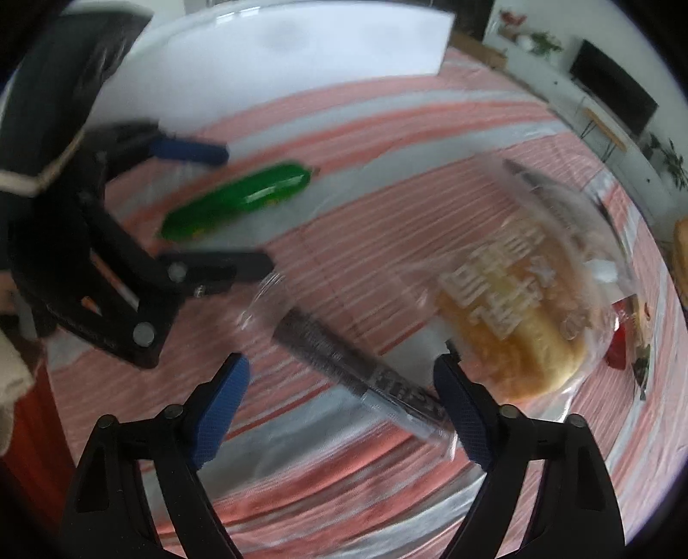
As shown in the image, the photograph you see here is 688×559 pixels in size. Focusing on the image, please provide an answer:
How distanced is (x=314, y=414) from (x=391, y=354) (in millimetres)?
51

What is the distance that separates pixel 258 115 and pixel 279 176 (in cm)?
13.3

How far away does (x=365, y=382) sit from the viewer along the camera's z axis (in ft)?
0.362

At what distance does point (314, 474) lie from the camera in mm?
109

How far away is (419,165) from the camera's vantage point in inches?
7.49

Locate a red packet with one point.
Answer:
[619, 348]

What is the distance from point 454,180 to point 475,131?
101 mm

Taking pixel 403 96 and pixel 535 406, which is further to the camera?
pixel 403 96

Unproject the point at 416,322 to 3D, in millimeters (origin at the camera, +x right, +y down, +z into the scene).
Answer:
(42, 20, 142)

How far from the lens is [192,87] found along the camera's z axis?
0.145 meters

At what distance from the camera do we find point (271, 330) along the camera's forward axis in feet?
0.449

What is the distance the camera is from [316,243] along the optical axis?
0.158 m

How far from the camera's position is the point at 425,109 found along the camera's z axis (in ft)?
0.754

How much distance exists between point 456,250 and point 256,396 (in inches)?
5.81

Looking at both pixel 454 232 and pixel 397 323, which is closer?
pixel 397 323

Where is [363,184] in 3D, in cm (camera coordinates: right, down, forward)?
(1.6, -7.2, 17.8)

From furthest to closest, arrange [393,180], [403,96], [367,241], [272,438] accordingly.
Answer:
[403,96], [393,180], [367,241], [272,438]

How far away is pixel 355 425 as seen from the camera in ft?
0.393
